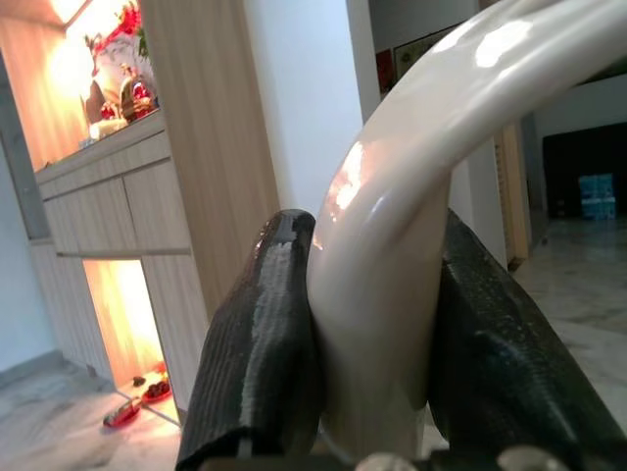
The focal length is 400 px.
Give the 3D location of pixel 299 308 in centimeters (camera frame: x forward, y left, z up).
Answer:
(6.2, 0.2, -1.2)

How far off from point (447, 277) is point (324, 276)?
20mm

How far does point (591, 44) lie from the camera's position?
0.222ft

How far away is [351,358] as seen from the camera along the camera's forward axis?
6.3 centimetres

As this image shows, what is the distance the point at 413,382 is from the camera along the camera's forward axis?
0.225ft

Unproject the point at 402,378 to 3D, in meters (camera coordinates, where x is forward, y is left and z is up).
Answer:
(0.066, -0.015, -0.025)

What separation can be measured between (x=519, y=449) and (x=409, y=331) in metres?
0.04

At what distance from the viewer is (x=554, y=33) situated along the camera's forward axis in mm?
67

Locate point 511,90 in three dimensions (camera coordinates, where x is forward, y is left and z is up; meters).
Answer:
(0.070, -0.035, 0.024)

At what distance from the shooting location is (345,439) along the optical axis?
0.234 ft

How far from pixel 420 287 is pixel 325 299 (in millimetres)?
14

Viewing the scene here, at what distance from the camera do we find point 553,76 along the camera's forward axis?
2.74 inches

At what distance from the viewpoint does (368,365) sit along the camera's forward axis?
0.207ft

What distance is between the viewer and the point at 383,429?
70mm

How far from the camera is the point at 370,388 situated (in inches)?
2.58
